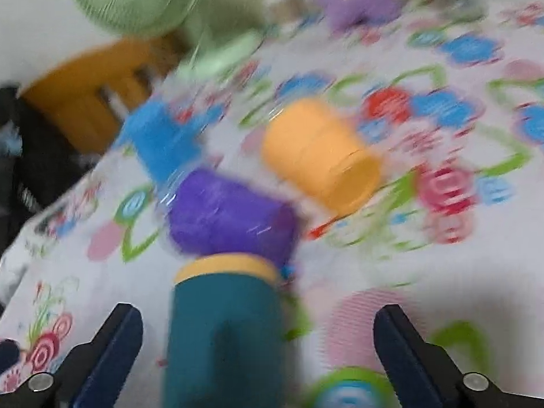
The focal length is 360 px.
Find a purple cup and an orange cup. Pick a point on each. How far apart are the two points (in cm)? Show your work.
Purple cup: pixel (216, 214), depth: about 22.4 cm
Orange cup: pixel (312, 150), depth: about 23.3 cm
Offset across the image: about 7.6 cm
Depth offset = 23.3 - 22.4 = 0.9 cm
Straight-line distance = sqrt(offset across the image^2 + depth offset^2) = sqrt(7.6^2 + 0.9^2) = 7.7 cm
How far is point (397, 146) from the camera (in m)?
0.280
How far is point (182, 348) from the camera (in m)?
0.169
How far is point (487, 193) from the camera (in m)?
0.213
